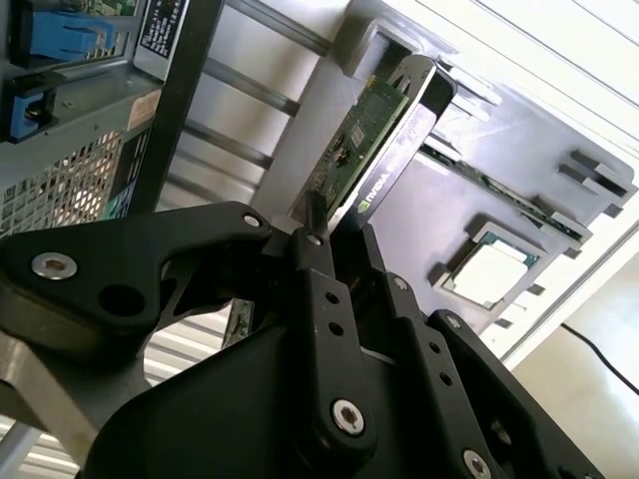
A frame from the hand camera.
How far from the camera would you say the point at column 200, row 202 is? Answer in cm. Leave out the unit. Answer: 26.4
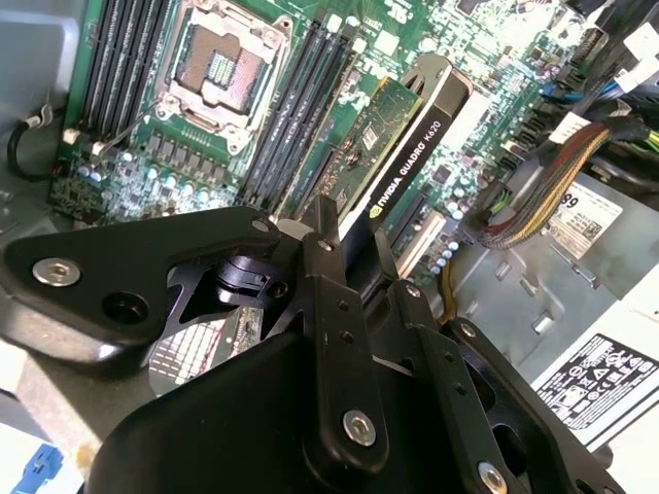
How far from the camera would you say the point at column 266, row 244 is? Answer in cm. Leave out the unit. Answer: 10.8
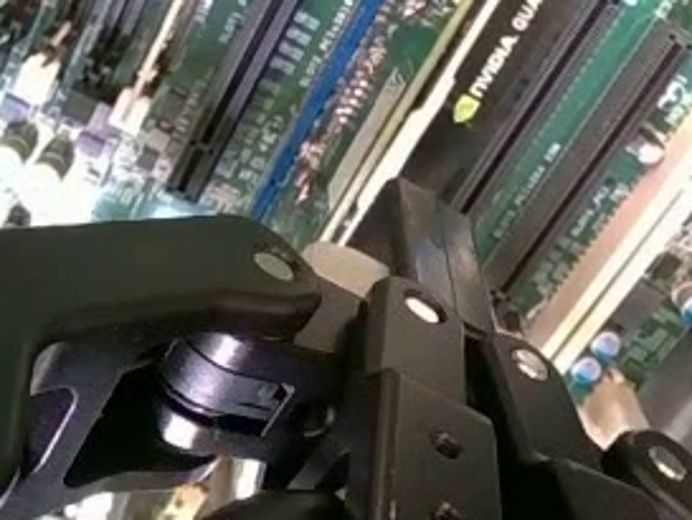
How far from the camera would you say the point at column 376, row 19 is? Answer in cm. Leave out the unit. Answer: 21.3
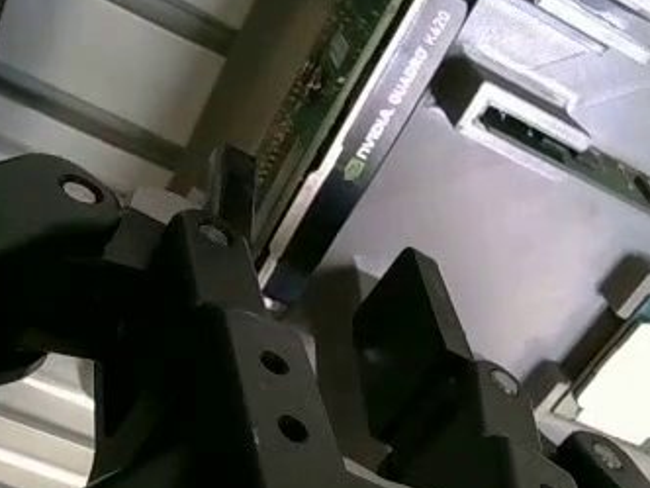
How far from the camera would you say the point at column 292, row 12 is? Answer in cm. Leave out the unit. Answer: 21.3
